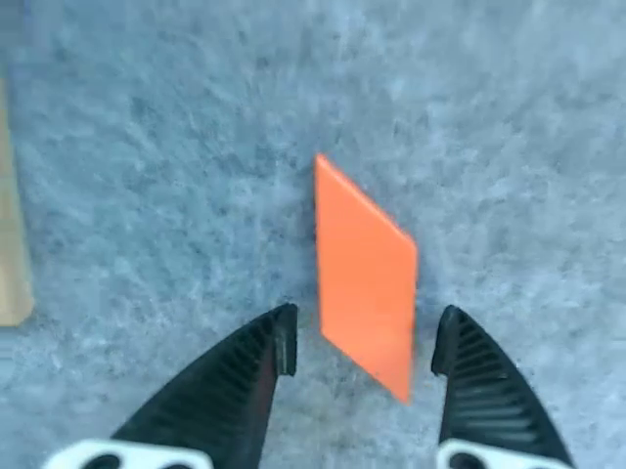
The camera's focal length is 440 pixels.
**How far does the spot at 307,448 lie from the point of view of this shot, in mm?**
about 143 millimetres

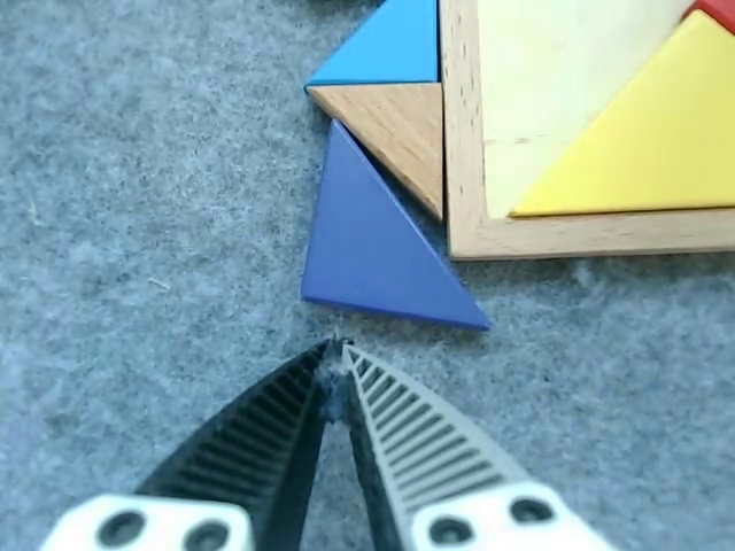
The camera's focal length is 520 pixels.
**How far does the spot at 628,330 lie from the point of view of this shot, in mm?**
about 126 millimetres

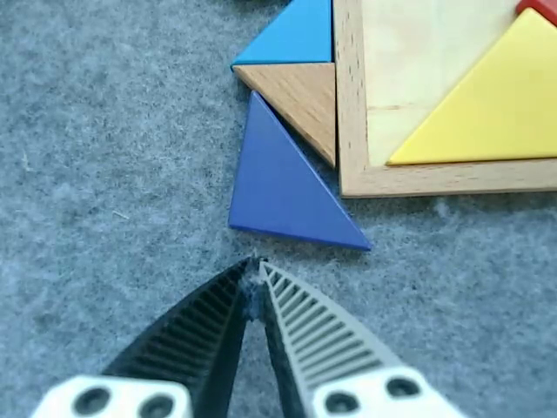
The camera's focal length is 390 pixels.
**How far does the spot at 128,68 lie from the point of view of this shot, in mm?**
about 140 millimetres

